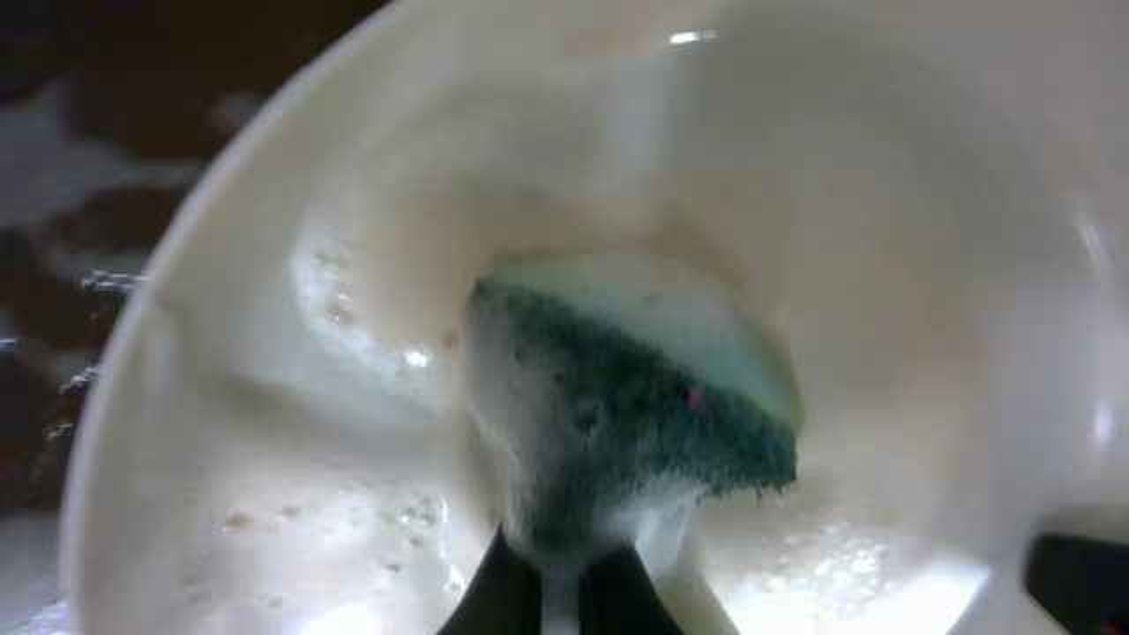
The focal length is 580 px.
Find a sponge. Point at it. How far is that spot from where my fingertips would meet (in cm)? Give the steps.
Where the fingertips would meet: pixel (559, 521), depth ≈ 9.5 cm
Sponge: pixel (632, 381), depth ≈ 8.0 cm
Forward = object depth − fingertip depth = 8.0 − 9.5 = -1.5 cm
Right of the fingertips ≈ 1.0 cm
Down from the fingertips ≈ -2.5 cm
Straight-line distance = √(forward² + right² + down²) = √((-1.5)² + 1.0² + (-2.5)²) = 3.1 cm
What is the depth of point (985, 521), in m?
0.116
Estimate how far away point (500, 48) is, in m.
0.074
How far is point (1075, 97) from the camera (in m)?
0.089
